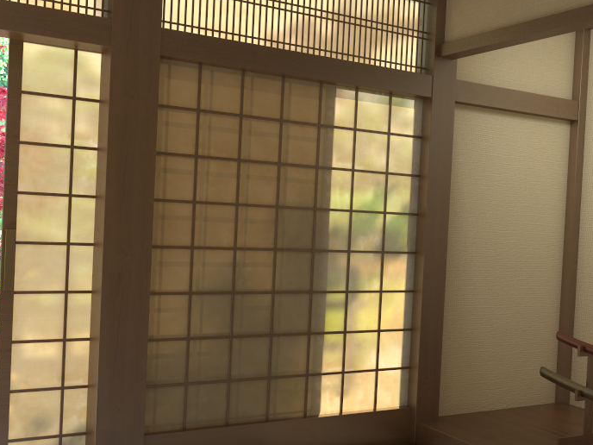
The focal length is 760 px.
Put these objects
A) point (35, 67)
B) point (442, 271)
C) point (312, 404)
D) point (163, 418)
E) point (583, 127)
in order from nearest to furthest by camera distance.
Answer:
point (35, 67) < point (163, 418) < point (312, 404) < point (442, 271) < point (583, 127)

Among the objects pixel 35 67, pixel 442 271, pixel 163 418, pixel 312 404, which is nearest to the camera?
pixel 35 67

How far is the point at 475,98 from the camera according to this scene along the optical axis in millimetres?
5040

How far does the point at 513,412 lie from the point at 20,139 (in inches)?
143

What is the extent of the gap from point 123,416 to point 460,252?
244cm

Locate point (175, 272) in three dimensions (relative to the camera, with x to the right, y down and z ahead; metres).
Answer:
(-0.66, 0.27, 4.17)

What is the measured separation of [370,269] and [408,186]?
1.97 ft

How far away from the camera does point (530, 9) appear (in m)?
4.24

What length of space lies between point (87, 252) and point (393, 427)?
221 cm

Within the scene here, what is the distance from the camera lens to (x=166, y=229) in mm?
4137

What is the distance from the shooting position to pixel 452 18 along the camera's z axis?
4836 mm

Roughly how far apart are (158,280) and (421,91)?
2.03 m

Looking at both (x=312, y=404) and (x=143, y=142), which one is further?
(x=312, y=404)

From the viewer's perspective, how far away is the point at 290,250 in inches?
177

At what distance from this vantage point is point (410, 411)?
491cm

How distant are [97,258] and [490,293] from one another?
2.71 metres

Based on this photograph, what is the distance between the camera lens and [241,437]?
4332mm

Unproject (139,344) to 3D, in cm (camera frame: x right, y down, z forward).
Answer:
(-81, 63, 399)

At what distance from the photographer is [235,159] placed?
431cm

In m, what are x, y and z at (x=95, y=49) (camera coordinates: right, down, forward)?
(-1.03, -0.88, 3.97)

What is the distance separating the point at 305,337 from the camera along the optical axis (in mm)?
4573

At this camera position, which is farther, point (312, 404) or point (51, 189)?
point (312, 404)

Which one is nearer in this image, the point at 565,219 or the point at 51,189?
the point at 51,189
